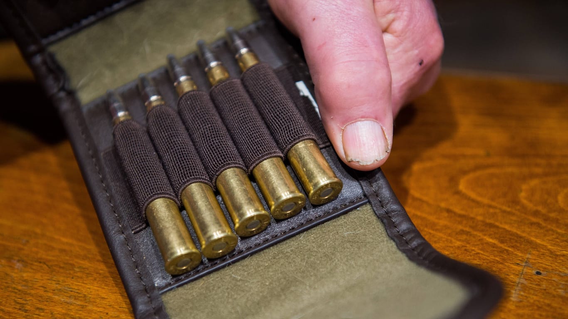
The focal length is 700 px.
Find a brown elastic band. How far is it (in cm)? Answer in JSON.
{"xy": [141, 164], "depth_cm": 25.6}
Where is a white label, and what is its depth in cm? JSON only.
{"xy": [308, 95], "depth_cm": 27.2}
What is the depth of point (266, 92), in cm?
26.6
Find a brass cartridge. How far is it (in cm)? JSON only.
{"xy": [164, 217], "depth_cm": 24.3}
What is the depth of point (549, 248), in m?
0.256
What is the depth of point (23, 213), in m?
0.288
